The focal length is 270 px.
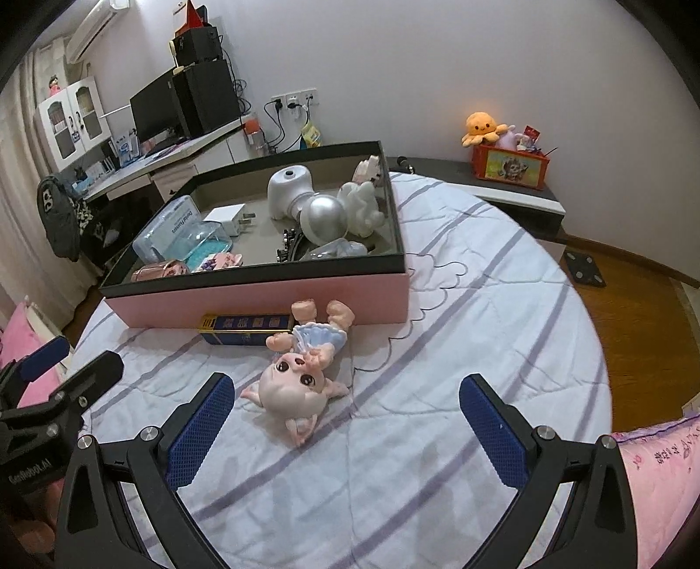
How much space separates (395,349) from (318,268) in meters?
0.072

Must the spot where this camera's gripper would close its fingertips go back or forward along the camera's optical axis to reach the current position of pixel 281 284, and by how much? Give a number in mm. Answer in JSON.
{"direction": "forward", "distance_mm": 32}

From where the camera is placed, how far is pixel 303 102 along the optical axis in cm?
104.8

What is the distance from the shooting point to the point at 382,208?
232mm

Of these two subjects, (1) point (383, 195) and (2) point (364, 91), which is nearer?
(1) point (383, 195)

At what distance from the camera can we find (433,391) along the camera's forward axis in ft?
0.483

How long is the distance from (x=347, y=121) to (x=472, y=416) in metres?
1.349

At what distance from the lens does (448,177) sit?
38.61 inches

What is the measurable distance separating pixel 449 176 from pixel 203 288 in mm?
1100

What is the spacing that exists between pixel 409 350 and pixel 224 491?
147 millimetres

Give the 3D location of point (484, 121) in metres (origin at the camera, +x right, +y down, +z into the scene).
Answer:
(0.557, -0.715, 0.802)

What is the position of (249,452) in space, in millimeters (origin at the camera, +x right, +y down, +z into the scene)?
(-57, 91, 135)

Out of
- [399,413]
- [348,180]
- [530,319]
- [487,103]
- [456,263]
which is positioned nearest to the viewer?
[399,413]

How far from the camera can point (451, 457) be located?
0.389ft

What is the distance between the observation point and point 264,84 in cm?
99.4

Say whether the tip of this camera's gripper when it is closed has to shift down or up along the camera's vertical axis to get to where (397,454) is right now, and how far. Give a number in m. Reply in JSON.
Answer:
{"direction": "down", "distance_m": 0.046}

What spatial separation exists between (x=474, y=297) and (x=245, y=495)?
0.668 feet

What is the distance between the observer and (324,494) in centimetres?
11.6

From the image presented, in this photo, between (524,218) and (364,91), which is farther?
(364,91)

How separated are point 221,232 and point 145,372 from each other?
0.173 meters

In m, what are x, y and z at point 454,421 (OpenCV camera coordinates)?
(0.062, 0.068, 0.132)

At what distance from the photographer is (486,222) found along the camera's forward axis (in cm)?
24.5

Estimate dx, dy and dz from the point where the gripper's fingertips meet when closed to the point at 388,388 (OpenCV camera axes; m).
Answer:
(0.024, 0.016, 0.024)

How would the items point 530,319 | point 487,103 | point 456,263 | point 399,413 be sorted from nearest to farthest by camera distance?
point 399,413 → point 530,319 → point 456,263 → point 487,103

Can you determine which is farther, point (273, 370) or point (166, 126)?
point (166, 126)

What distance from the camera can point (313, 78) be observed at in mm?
945

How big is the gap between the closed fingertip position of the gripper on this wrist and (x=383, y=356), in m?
0.046
